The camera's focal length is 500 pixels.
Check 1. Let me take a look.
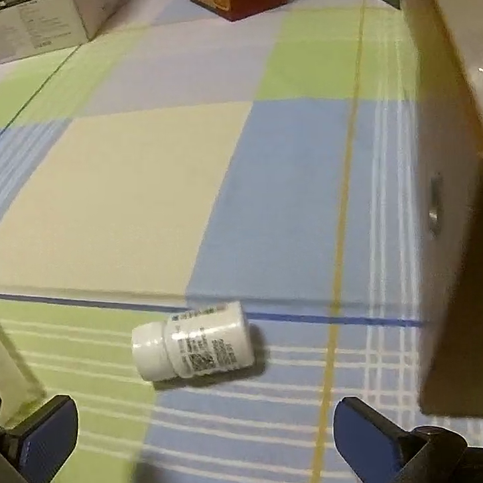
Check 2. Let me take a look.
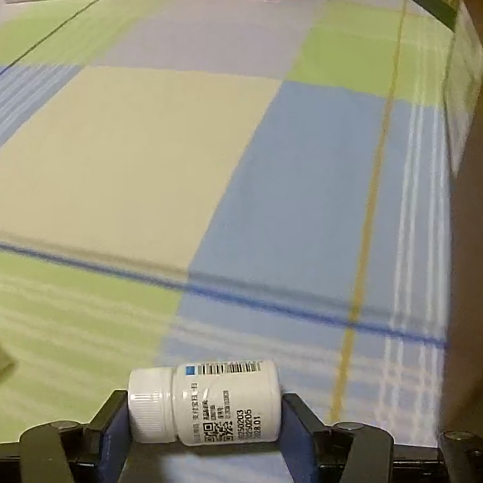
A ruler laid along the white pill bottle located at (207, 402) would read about 0.04 meters.
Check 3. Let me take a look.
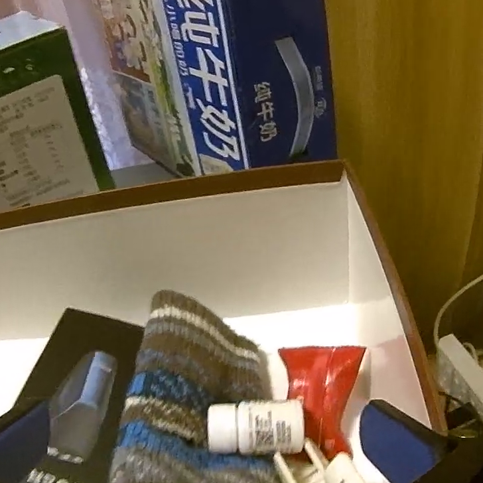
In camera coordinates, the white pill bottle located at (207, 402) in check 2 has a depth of 0.13 meters.
